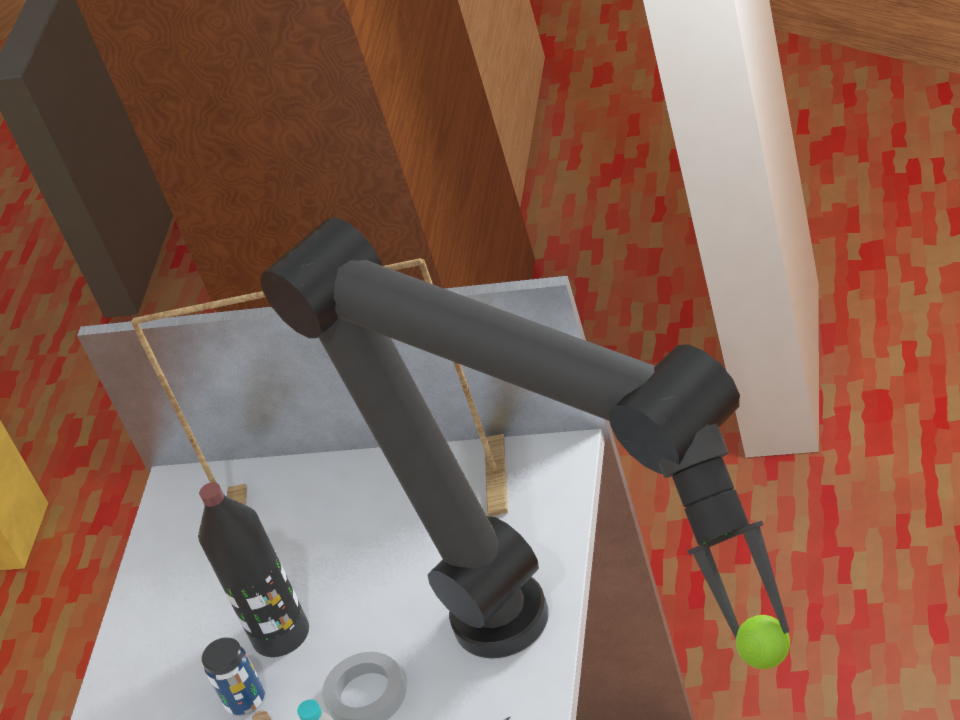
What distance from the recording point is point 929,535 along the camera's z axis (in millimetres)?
3717

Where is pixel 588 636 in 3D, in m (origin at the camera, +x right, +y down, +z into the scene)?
(0.186, 0.473, 3.385)

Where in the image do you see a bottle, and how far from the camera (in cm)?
(251, 574), 273.1 cm

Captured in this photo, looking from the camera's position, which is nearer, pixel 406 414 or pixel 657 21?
pixel 406 414

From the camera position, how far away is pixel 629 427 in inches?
90.04

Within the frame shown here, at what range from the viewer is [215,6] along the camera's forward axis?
133.48 inches

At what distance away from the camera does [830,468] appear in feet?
12.788

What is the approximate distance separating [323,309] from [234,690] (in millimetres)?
635

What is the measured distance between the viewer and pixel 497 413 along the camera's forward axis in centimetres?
302.6

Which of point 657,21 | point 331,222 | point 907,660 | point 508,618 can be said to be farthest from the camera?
point 907,660

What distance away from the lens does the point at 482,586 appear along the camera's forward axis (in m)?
2.662

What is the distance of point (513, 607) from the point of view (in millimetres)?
2732

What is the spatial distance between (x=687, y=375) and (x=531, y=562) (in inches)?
21.03

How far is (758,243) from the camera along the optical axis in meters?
3.574

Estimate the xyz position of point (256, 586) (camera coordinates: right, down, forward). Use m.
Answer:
(-0.310, 0.315, 2.748)

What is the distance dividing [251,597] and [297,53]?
110.0cm

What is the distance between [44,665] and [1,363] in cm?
101.5

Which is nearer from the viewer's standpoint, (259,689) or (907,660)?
(259,689)
